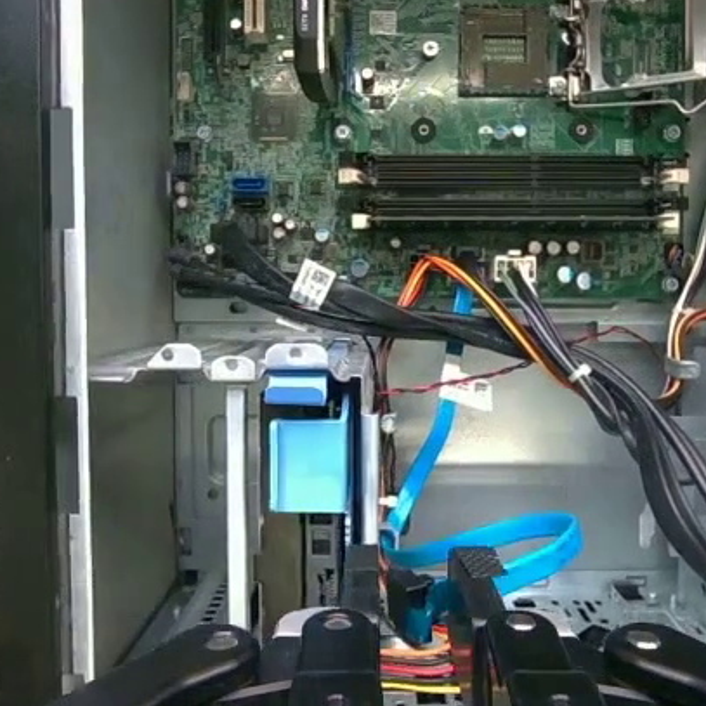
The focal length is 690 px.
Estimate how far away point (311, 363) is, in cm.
19.0
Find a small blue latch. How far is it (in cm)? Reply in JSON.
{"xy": [309, 448], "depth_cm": 19.3}
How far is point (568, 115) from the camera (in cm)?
32.6
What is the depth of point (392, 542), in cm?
26.9
